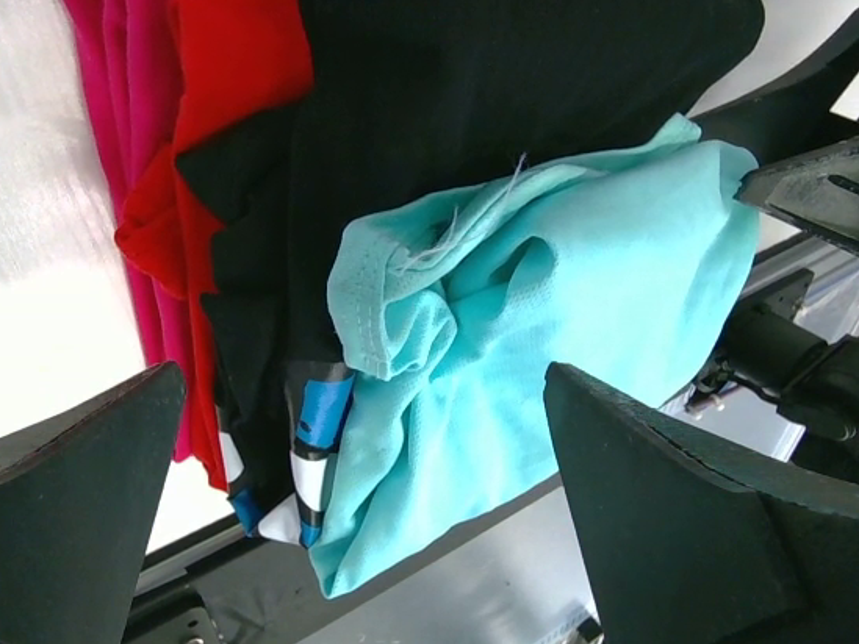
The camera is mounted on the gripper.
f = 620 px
If the red shirt at pixel (232, 91) were picked up and set down at the mint shirt at pixel (553, 325), which way would it have moved across the image: left or right?
Answer: right
Imagine someone sliding the black shirt at pixel (490, 60) over to the red shirt at pixel (232, 91). Right or left, in the image?
Answer: left
Which direction in the image, down or up, should the mint shirt at pixel (553, 325) be moved toward the black shirt at pixel (490, 60)?
Answer: up
In the image, is the mint shirt at pixel (553, 325) up or down from the red shirt at pixel (232, 91)?
Answer: down
If the gripper were moved 5 inches forward, would its fingertips pass beyond the red shirt at pixel (232, 91)?
Answer: yes
